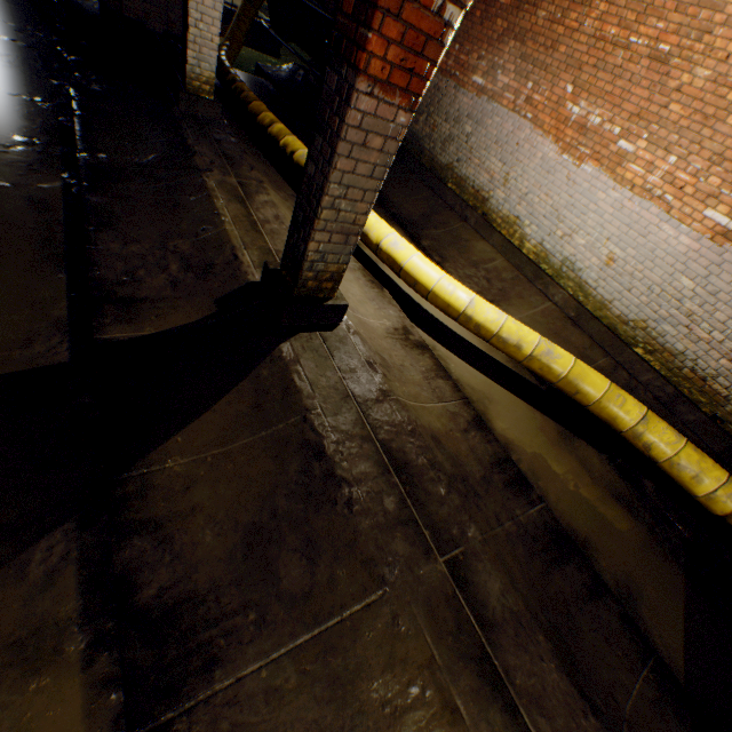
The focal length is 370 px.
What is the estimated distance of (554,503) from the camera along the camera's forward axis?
370cm

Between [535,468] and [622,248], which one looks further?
[622,248]

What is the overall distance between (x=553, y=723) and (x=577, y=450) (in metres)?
3.10

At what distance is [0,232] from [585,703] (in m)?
5.73

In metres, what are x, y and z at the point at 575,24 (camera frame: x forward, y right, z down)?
(5.41, 3.10, -5.05)

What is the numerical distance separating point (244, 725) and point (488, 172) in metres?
8.24

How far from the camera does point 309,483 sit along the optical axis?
244 centimetres

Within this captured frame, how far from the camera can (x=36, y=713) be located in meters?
1.63

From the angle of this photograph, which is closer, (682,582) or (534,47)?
(682,582)

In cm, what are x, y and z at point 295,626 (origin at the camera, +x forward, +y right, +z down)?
(200, -38, 142)

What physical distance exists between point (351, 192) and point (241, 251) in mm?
1626

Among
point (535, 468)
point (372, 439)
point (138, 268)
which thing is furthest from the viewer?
point (535, 468)

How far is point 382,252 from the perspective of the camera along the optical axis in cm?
498

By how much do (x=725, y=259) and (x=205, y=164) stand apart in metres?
6.72

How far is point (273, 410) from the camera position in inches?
108

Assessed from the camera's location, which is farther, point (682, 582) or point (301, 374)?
point (682, 582)

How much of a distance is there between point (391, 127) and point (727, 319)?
496 cm

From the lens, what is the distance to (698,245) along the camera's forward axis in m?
4.73

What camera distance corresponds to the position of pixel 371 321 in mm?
4293

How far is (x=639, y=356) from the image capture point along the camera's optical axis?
538 cm

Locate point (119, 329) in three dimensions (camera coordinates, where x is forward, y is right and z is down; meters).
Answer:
(2.99, -2.02, -0.29)

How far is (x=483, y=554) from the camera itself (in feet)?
8.05

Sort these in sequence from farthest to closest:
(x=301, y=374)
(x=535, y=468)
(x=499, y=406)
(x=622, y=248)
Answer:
(x=622, y=248) → (x=499, y=406) → (x=535, y=468) → (x=301, y=374)
